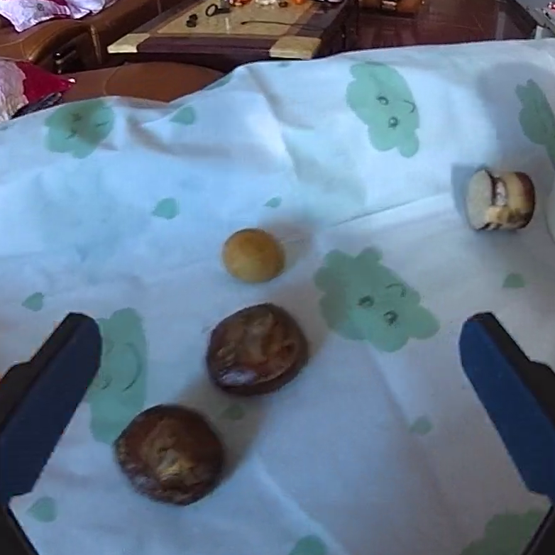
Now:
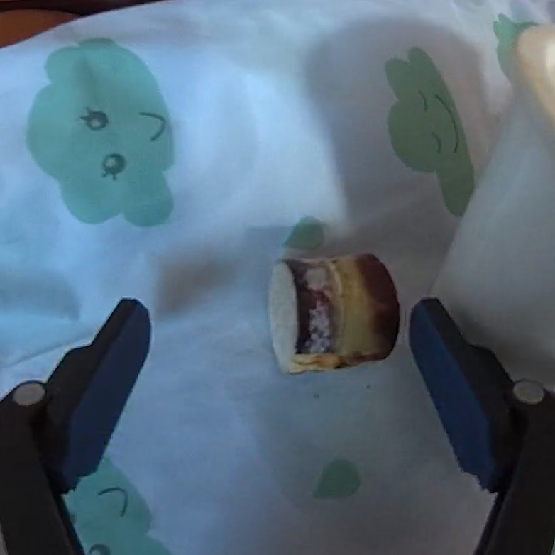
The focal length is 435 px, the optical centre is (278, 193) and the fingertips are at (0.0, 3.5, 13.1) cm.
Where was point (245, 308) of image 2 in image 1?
[453, 206]
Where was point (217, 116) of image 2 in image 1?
[438, 105]
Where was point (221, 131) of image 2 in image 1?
[441, 113]
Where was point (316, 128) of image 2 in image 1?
[484, 117]
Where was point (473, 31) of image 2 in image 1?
out of view
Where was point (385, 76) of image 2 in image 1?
[515, 93]
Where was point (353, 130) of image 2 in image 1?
[502, 120]
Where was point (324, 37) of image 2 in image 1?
[484, 71]
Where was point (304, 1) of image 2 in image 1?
[469, 51]
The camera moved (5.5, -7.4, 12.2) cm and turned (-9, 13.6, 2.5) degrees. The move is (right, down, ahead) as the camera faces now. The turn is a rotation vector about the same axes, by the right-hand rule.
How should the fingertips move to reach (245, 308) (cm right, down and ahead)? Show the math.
Match in image 1: (453, 206)
Lens distortion: small
With the camera's turn undone = (453, 206) rotated by (9, -13.6, -2.5) degrees = (341, 133)
Disparity in y = 133 - 308 = -175 px
Pixels from centre = 133 - 193 = -60 px
Depth = (focal length * move down - pixels from centre * move ahead) / disparity = (435 * (-7.4) - (-60) * 12.2) / (-175) = (-3219 - (-732)) / (-175) = -2487 / (-175) = 14.2 cm
Right of the camera = (x - centre x) * depth / focal length = (245 - 278) * 14.2 / 435 = -1.1 cm
Down from the camera = (y - centre y) * depth / focal length = (308 - 193) * 14.2 / 435 = 3.8 cm
Offset = (right, down, depth) - fingertips = (-1.1, 3.8, 14.2) - (0.0, 3.5, 13.1) = (-1.1, 0.3, 1.1) cm
Would closing now pinch that exact spot? maybe
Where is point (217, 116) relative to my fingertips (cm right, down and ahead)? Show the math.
Match in image 1: (438, 105)
Lens distortion: too large to triangulate
Estimated depth ≈ 13.6 cm
Right of the camera = (x - centre x) * depth / focal length = (217 - 278) * 13.6 / 435 = -1.9 cm
Down from the camera = (y - centre y) * depth / focal length = (116 - 193) * 13.6 / 435 = -2.4 cm
Offset = (right, down, depth) - fingertips = (-1.9, -2.4, 13.6) - (0.0, 3.5, 13.1) = (-1.9, -5.9, 0.5) cm
Would closing now pinch that exact spot? no
